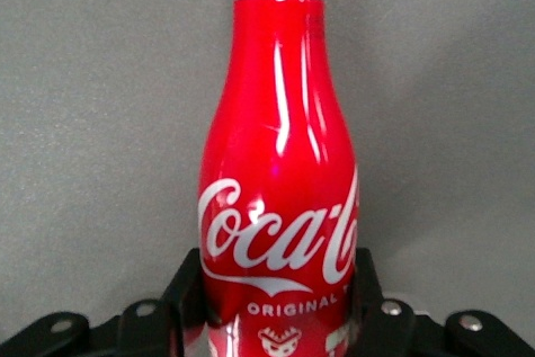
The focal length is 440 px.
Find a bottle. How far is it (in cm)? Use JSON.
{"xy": [279, 181], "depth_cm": 11.4}
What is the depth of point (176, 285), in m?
0.123
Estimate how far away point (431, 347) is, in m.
0.098
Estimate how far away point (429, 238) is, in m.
0.175
